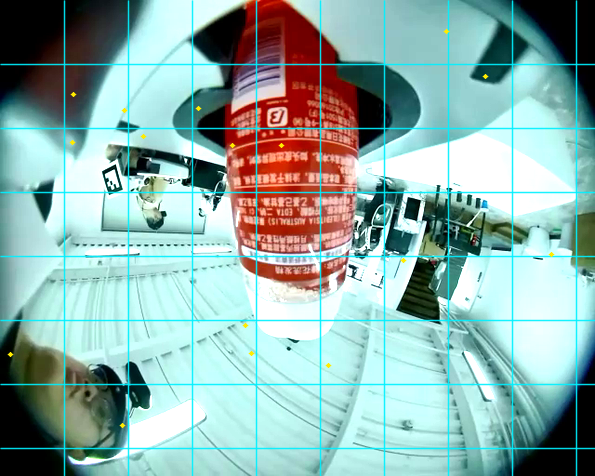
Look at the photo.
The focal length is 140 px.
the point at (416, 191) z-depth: 2.2 m.
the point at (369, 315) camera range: 2.7 m.
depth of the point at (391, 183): 2.3 m.
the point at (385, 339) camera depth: 2.1 m.
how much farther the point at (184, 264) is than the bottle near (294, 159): 2.7 m.
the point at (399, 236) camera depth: 2.9 m.
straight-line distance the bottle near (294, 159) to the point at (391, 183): 3.1 m.
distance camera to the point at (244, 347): 1.5 m.
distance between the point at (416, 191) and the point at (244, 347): 3.9 m.
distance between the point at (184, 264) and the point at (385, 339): 4.6 m.
